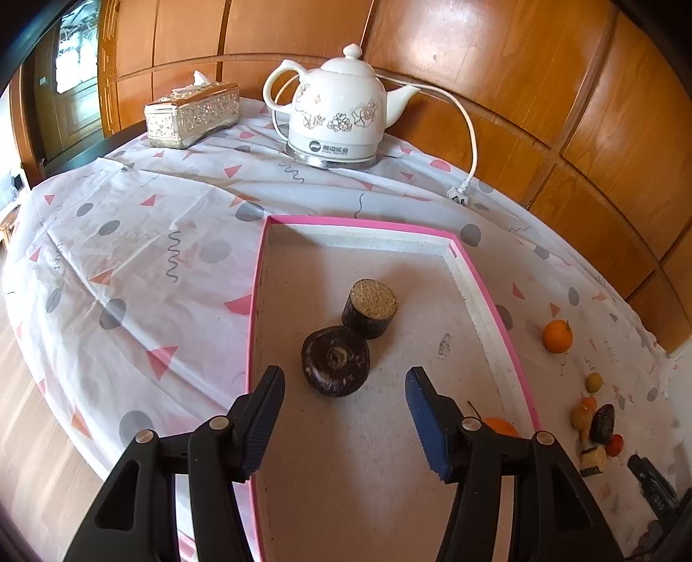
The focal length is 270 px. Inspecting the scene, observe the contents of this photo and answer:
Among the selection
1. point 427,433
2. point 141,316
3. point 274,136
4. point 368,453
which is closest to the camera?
point 427,433

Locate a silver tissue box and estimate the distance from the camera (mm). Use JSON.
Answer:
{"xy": [193, 114], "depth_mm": 319}

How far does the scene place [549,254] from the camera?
12.21 inches

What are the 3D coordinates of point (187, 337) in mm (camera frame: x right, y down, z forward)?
(-110, 26, 163)

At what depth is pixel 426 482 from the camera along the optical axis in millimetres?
133

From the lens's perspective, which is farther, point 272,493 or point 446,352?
point 446,352

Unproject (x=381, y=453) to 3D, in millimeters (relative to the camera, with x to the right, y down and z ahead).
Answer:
(23, 93, 142)

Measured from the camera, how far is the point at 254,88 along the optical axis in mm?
446

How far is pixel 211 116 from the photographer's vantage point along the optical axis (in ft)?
1.17

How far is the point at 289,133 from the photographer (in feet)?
1.15

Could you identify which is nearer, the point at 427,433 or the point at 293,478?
the point at 427,433

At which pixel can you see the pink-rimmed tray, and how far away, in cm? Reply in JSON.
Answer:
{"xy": [255, 302], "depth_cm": 16.1}

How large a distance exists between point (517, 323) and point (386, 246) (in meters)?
0.16

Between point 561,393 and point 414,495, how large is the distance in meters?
0.20

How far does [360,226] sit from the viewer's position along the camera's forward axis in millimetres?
235

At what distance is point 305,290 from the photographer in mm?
206

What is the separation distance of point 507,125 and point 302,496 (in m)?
0.55

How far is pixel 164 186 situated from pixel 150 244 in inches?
4.66

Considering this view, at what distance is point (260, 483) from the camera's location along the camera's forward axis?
110mm

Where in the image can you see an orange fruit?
[500,426]

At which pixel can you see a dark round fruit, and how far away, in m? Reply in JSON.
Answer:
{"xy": [334, 362], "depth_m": 0.150}

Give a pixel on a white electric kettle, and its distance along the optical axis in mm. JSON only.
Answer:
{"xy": [337, 119], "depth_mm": 294}
